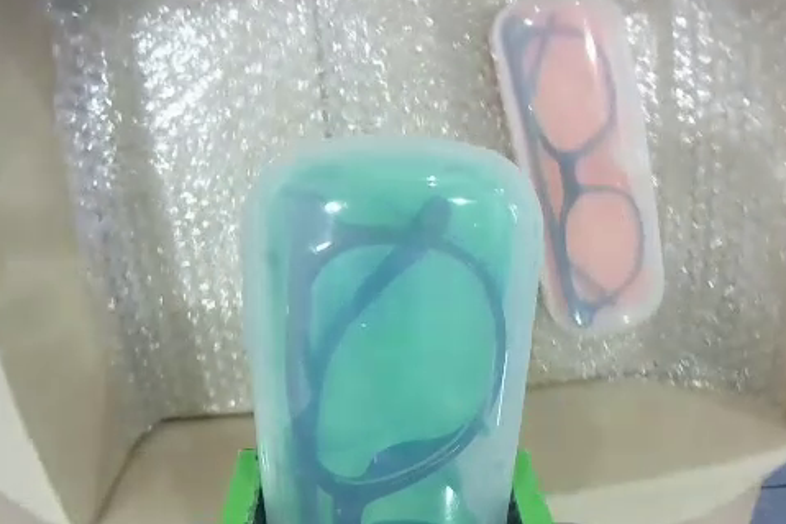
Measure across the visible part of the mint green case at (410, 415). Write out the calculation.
Physical size ≈ 5.7 cm
Opposite edges: (256, 415), (520, 415)
Apparent size = 520 − 256 = 264 px
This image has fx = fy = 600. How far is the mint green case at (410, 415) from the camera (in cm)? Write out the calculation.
Distance from the camera = focal length × physical size ÷ apparent size = 600 × 5.7 ÷ 264 = 13.0 cm
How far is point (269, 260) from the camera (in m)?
0.112
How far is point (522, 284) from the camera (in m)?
0.122
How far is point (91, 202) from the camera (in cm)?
24.9
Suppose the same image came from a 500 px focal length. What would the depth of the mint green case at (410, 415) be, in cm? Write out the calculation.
Distance from the camera = focal length × physical size ÷ apparent size = 500 × 5.7 ÷ 264 = 10.8 cm
